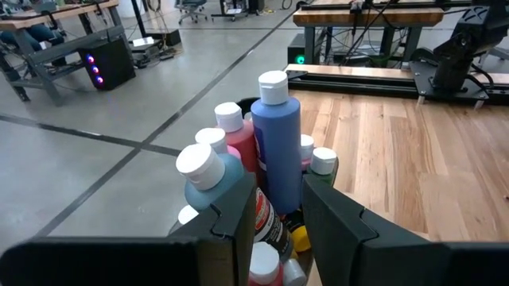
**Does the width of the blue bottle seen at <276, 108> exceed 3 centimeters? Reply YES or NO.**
YES

